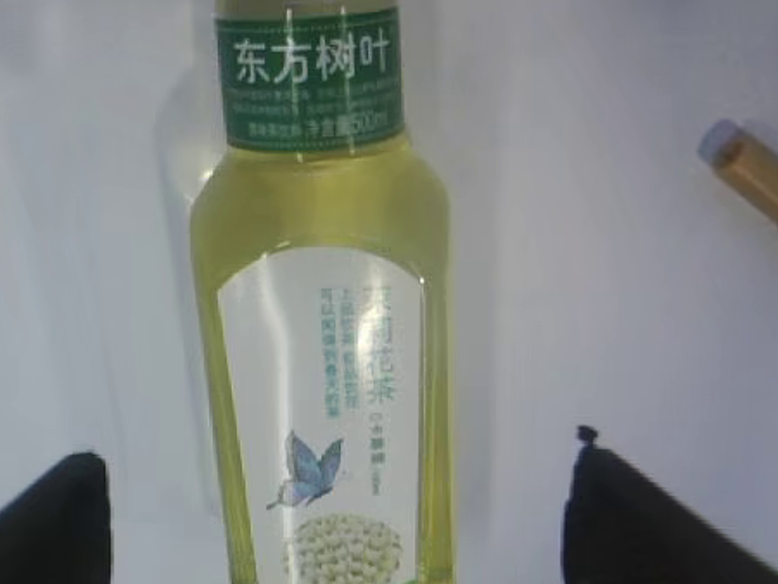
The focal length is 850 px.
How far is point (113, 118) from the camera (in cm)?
22.7
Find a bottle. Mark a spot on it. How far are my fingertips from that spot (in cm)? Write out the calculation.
Where the fingertips would meet: at (338, 512), depth ≈ 12.0 cm
Bottle: at (318, 220), depth ≈ 17.9 cm
Forward = object depth − fingertip depth = 17.9 − 12.0 = 5.9 cm
Right of the fingertips ≈ -0.3 cm
Down from the fingertips ≈ -4.6 cm
Straight-line distance = √(forward² + right² + down²) = √(5.9² + (-0.3)² + (-4.6)²) = 7.5 cm
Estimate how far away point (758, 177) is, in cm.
22.4
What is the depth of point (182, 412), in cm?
26.1
